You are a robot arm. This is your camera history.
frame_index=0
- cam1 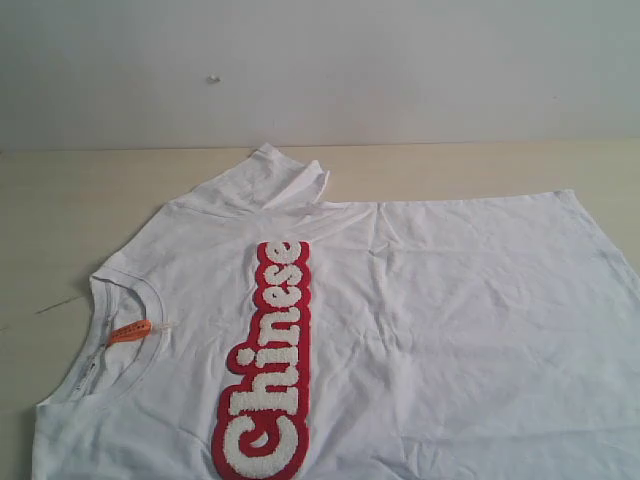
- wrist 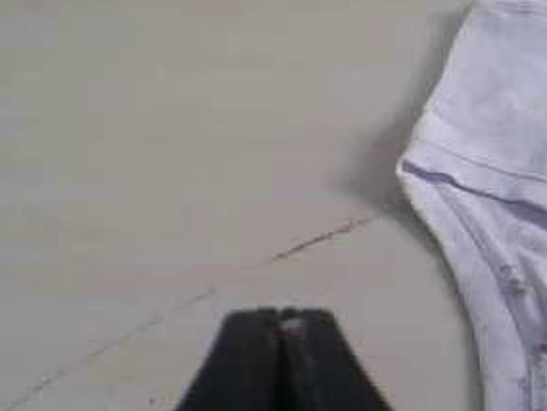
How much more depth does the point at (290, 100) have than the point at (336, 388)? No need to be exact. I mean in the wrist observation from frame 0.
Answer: ~376mm.
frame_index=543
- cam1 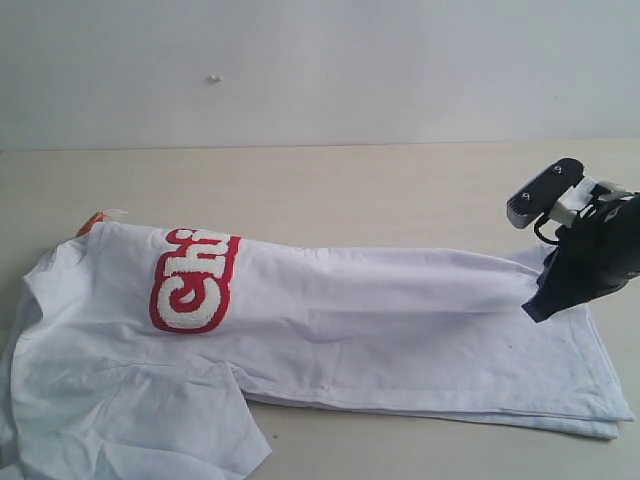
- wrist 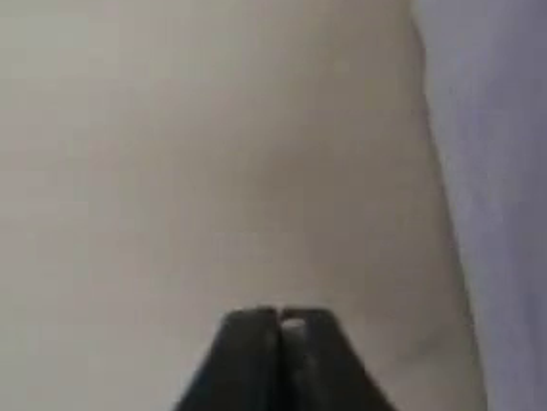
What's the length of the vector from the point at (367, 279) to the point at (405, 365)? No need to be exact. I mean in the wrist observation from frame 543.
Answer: ~20mm.
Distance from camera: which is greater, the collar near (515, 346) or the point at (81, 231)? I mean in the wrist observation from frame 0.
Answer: The point at (81, 231).
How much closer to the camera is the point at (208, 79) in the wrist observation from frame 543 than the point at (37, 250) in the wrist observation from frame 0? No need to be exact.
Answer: 171mm.
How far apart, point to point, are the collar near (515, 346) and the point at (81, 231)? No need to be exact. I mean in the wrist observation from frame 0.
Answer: ~181mm.
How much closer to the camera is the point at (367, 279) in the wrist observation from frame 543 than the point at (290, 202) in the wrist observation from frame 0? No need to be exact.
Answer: 200mm.
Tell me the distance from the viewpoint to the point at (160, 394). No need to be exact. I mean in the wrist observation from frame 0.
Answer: ~336mm.
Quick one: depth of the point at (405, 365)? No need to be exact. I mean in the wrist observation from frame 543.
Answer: ~208mm.
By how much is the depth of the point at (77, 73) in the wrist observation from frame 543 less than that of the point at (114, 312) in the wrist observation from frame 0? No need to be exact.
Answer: 141mm.
